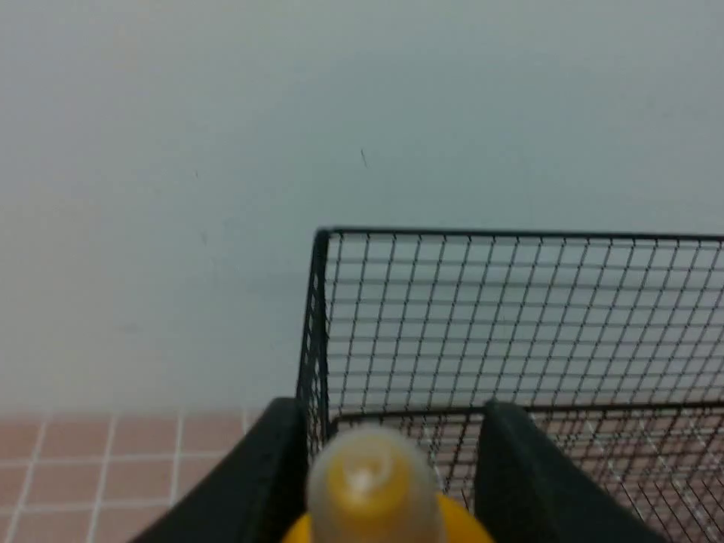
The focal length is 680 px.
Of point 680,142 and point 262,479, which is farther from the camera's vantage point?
point 680,142

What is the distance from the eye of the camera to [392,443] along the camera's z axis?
70 mm

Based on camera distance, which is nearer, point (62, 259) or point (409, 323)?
point (62, 259)

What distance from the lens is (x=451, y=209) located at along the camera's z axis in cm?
46.7

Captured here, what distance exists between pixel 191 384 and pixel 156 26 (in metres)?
0.269

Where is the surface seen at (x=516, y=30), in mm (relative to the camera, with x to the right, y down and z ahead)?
(91, -142, 402)

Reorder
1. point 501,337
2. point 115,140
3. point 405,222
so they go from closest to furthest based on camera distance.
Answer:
point 115,140 → point 405,222 → point 501,337

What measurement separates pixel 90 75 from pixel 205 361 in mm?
223

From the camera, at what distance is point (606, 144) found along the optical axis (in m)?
0.458

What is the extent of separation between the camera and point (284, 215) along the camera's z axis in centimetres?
45.2

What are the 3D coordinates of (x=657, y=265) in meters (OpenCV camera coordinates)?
(0.227, -0.005, 0.518)

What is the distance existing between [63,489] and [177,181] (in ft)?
0.740

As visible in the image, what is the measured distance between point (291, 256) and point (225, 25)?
159mm

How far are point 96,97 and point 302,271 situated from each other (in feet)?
0.564

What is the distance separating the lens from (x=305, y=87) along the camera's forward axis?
0.403 metres

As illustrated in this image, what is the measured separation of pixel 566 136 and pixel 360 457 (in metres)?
0.419

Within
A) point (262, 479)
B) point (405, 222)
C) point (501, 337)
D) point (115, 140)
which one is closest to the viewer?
point (262, 479)

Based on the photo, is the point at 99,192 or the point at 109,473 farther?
the point at 109,473

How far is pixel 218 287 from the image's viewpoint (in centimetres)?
47.9

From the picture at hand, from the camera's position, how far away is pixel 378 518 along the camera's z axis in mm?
68

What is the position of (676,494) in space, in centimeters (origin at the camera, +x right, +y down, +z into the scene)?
(24.4, 17.3, 52.2)

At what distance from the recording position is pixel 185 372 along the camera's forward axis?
0.520 metres

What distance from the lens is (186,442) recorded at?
0.517 meters
